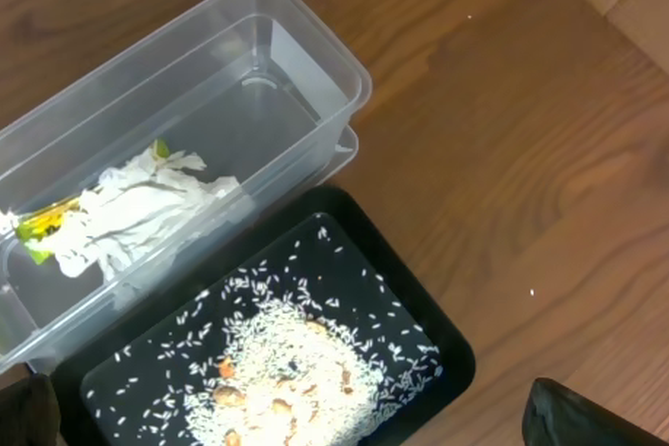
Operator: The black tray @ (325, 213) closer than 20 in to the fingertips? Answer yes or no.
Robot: yes
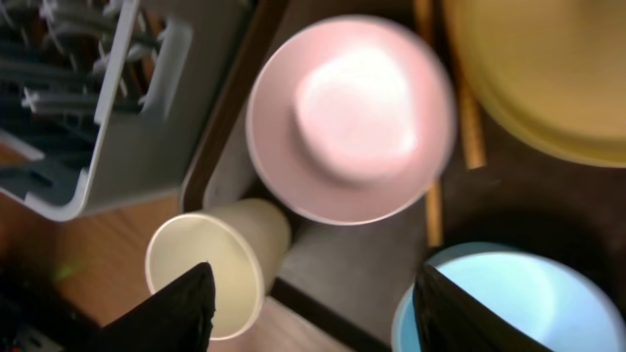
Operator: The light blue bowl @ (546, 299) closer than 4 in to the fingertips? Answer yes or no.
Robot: no
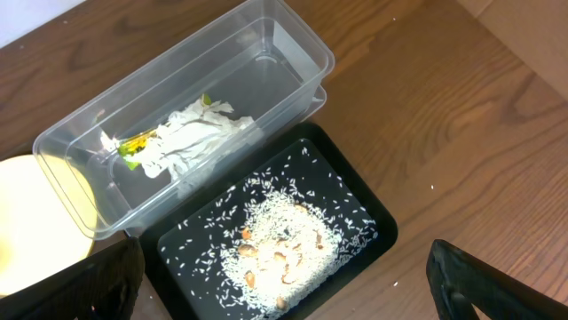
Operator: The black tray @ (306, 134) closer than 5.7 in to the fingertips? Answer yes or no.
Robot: no
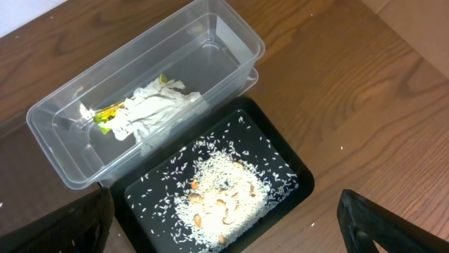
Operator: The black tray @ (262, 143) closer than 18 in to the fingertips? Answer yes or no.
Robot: yes
